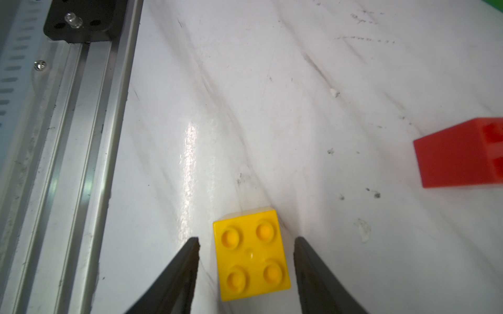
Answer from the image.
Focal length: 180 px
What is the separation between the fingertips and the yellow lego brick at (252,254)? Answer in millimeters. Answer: approx. 9 mm
